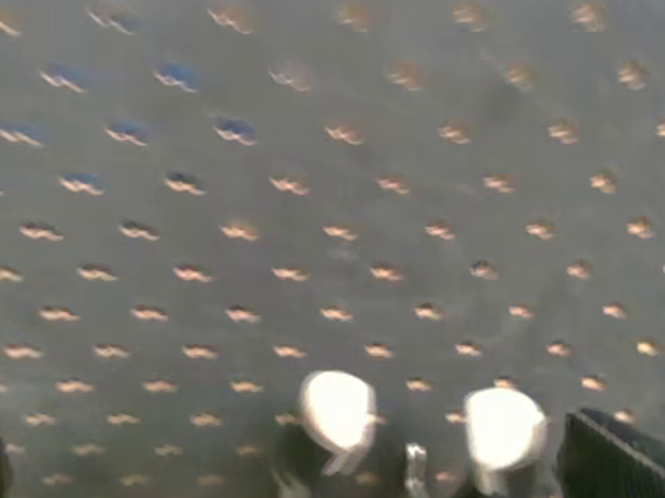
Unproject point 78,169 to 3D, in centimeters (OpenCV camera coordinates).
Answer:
(-6.2, -2.0, 13.4)

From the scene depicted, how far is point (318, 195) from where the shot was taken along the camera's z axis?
5.67 inches

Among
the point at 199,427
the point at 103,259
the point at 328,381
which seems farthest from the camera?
the point at 199,427

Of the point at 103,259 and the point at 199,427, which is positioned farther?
the point at 199,427

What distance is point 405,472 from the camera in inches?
7.51

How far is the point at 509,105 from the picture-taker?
138 mm

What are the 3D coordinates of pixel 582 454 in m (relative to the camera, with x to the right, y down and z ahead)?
(0.037, 0.031, 0.092)

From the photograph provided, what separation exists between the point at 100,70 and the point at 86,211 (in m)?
0.036

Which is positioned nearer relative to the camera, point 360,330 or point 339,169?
point 339,169

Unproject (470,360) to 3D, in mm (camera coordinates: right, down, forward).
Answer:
(39, 32, 172)

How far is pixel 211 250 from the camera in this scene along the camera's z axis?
0.485 ft

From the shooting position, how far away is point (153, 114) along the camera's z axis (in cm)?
13.0

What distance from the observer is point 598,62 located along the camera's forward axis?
0.136m

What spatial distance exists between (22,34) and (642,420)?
203mm

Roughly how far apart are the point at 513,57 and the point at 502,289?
61 mm

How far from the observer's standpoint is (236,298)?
155 millimetres

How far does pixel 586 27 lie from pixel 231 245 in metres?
0.096

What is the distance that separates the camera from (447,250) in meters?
0.154

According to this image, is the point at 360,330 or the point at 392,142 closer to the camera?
the point at 392,142

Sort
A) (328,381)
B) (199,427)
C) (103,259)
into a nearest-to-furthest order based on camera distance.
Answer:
(328,381), (103,259), (199,427)

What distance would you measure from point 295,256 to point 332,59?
5.0 cm

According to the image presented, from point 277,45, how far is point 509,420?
0.092 meters

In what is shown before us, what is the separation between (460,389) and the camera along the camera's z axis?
0.579 ft
